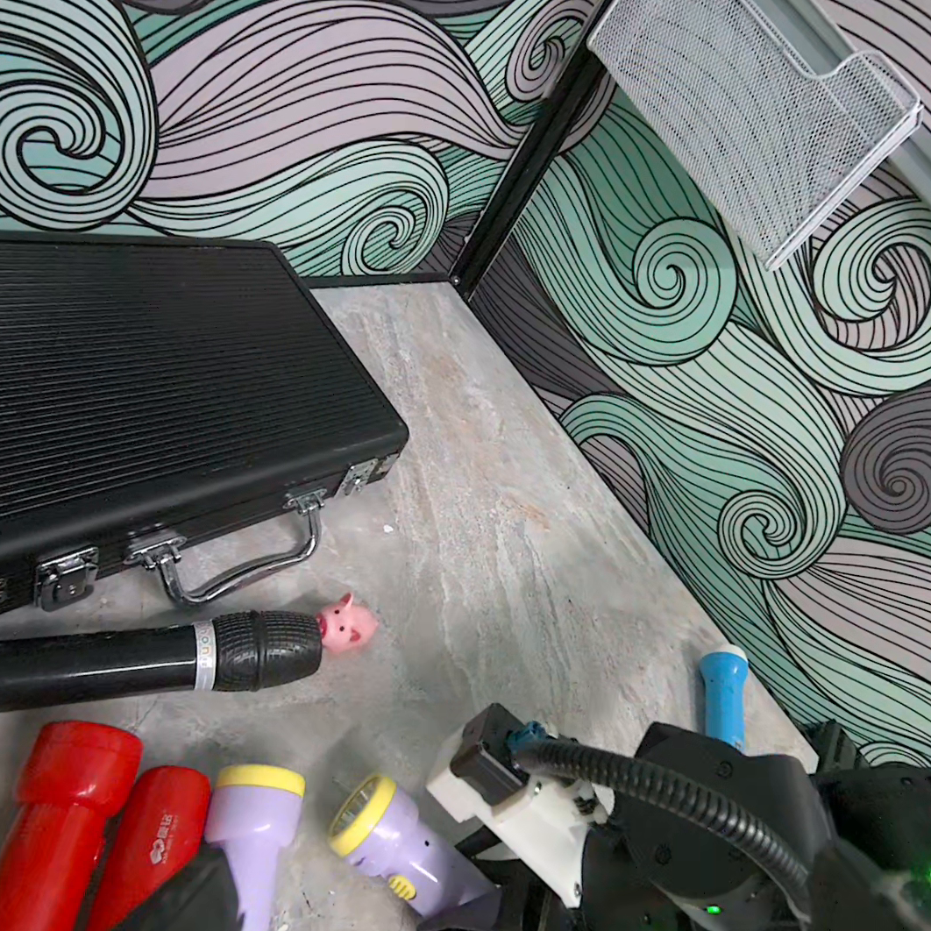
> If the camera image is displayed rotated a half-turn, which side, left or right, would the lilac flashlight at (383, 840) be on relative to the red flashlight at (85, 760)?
left
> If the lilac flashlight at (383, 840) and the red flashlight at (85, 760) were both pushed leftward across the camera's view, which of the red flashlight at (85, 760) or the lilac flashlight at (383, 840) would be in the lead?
the red flashlight
